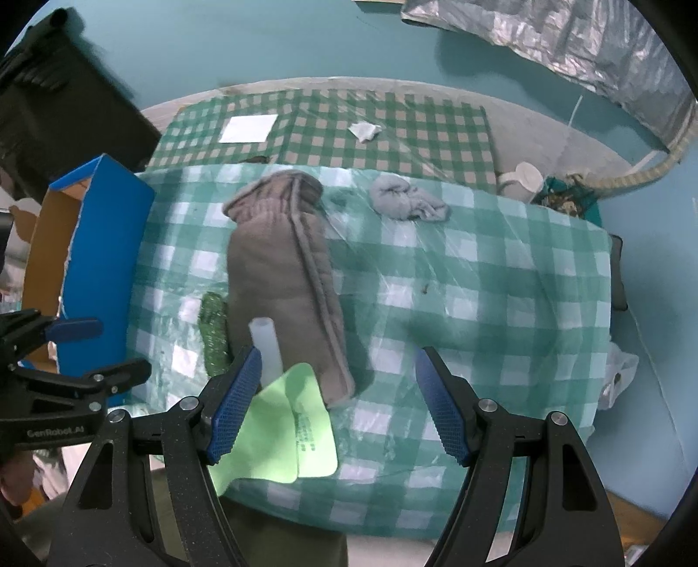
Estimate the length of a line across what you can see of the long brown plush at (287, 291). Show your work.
Actual span ≈ 8.9 cm
Edges: (228, 301), (333, 284)
Span in the image = √((333 − 228)² + (301 − 284)²) = 106 px
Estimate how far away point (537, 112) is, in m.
0.543
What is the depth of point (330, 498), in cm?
20.7
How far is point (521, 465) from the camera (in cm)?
18.5
